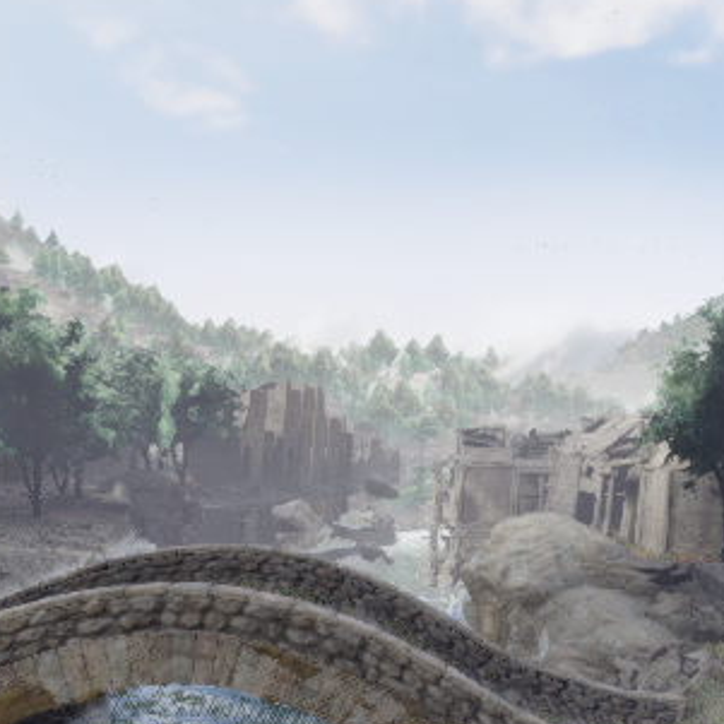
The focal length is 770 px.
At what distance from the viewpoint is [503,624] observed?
92.7 ft

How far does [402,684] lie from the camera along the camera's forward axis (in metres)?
13.0

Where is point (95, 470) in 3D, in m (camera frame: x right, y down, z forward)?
(-26.49, 11.58, 82.35)

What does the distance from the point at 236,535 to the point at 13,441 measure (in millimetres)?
19439

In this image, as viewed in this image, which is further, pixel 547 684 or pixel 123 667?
pixel 547 684

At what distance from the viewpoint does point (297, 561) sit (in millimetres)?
16887

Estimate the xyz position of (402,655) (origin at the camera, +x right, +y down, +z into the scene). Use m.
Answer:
(0.75, 5.14, 12.97)

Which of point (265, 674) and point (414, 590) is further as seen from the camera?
point (414, 590)

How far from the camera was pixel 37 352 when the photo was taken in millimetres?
44367

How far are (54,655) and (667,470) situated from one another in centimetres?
3603

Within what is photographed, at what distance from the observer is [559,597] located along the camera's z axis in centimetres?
2794

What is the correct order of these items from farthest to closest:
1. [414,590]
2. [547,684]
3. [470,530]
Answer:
1. [470,530]
2. [414,590]
3. [547,684]

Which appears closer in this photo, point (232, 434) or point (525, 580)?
point (525, 580)

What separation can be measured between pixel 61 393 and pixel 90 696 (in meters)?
33.0

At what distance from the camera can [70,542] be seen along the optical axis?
40566 millimetres

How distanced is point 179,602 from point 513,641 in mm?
18356

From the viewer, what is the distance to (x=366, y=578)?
16.8 meters

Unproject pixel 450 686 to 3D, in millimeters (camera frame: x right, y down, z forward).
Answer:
(1583, 5727, 12921)

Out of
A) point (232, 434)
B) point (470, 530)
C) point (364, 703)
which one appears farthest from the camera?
point (232, 434)

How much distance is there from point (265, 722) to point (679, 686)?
10.9 meters

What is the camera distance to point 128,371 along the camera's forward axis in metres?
64.6

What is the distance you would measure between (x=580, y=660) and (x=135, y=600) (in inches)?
511

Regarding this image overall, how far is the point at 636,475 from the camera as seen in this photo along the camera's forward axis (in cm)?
4793
